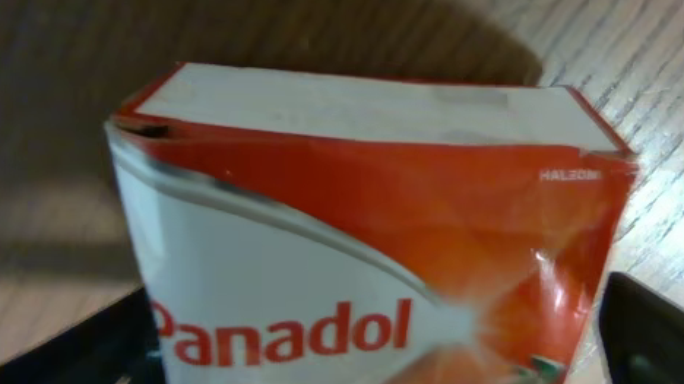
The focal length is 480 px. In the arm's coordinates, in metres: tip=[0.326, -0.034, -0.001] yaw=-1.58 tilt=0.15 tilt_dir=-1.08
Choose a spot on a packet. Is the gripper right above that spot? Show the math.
Packet: at (370, 216)
Spot straight below the gripper: (391, 277)
Offset right in the picture: about -0.006 m
Offset up in the picture: about 0.036 m
Picture right, in the arm's axes = (cos(yaw), sin(yaw)) = (cos(-1.58), sin(-1.58)) = (-0.009, -1.000)
Picture up, in the arm's axes = (-sin(yaw), cos(yaw)) = (1.000, -0.009)
Move = offset right * picture right + offset up * picture up = -0.006 * (-0.009, -1.000) + 0.036 * (1.000, -0.009) = (0.036, 0.006) m
Target = tip + move = (0.326, -0.034) + (0.036, 0.006) = (0.362, -0.028) m
Distance to move = sqrt(0.036^2 + 0.006^2) = 0.036 m
Lined up (within 0.02 m)? 0.036 >= 0.02, so no
